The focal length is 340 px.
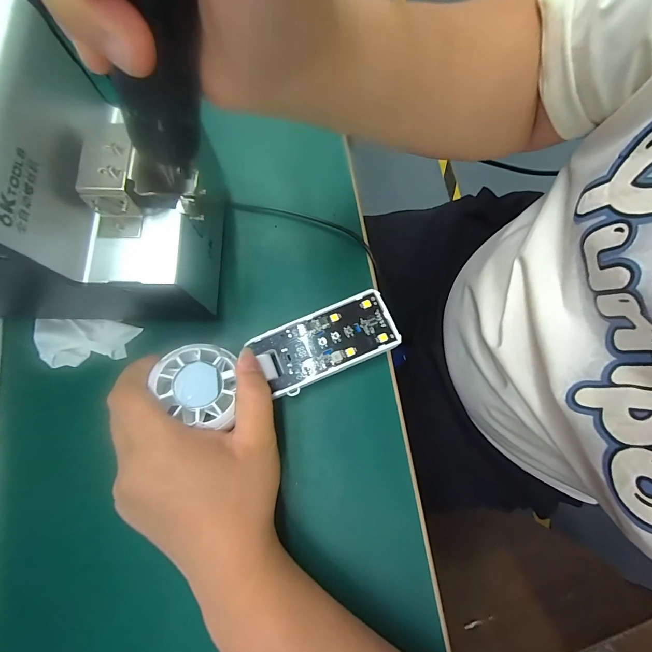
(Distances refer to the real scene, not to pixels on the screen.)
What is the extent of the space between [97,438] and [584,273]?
96.0 cm

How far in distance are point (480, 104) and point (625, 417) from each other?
222 mm

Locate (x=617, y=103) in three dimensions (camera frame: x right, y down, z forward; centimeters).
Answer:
(18.2, -13.9, 21.4)

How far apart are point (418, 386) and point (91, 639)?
587mm

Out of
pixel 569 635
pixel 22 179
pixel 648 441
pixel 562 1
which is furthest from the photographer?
pixel 569 635

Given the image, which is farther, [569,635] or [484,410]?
[569,635]

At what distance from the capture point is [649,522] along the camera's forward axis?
0.186 meters

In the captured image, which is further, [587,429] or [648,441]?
[587,429]

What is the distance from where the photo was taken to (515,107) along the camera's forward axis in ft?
0.830

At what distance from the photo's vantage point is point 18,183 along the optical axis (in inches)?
6.23

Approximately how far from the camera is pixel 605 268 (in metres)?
0.212

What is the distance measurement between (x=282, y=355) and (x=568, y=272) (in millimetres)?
220

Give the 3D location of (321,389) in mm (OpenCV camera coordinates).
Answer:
(-3, 48, 260)

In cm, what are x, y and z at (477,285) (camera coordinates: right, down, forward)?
(15.2, -4.1, 34.6)

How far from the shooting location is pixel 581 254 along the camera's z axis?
23.7 centimetres

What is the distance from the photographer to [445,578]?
0.530 m

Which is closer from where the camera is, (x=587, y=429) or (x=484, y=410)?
(x=587, y=429)

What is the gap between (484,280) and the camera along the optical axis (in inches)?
13.31

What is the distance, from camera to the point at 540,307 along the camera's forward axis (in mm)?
276

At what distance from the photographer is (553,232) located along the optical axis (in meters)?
0.270

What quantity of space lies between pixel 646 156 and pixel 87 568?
867 millimetres

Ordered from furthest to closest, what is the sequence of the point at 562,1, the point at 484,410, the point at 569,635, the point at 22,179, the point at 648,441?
the point at 569,635 > the point at 484,410 > the point at 562,1 > the point at 648,441 > the point at 22,179

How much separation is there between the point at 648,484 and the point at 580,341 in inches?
3.84
